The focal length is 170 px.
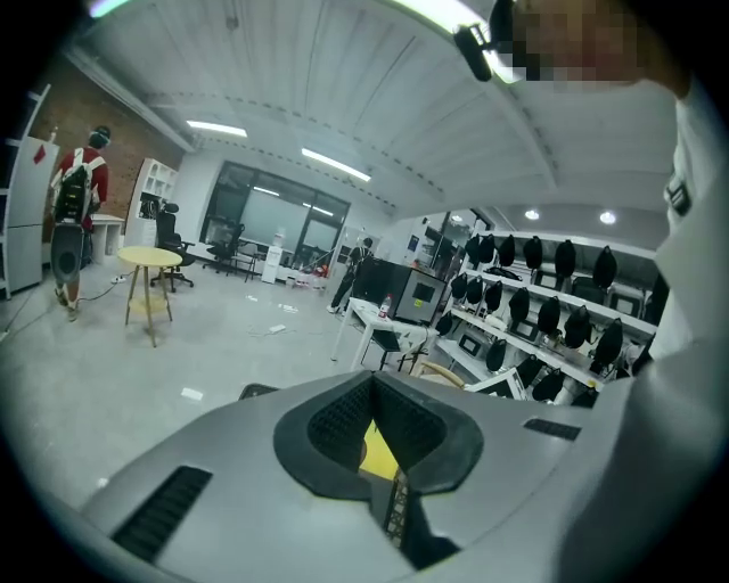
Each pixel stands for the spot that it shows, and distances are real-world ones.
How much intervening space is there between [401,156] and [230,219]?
4.180m

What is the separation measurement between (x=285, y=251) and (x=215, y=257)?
173.2 cm

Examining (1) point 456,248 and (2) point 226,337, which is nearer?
(2) point 226,337

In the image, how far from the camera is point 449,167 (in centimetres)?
206.4

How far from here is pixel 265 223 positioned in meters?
3.871

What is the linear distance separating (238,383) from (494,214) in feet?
27.533

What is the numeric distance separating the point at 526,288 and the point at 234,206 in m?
5.606

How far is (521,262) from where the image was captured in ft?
4.198

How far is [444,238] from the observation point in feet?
17.244

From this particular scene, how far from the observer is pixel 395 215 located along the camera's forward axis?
4.640 meters

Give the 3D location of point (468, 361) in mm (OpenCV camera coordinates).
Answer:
(930, 655, 1363)

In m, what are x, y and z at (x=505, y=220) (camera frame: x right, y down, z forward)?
(5.647, -2.826, 5.599)

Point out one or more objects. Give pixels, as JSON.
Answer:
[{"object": "yellow packet", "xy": [379, 452]}]

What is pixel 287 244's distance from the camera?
417.8cm

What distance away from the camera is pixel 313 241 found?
171.71 inches

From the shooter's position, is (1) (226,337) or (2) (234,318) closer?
(1) (226,337)

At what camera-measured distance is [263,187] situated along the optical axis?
11.880 feet

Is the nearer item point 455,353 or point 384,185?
point 455,353
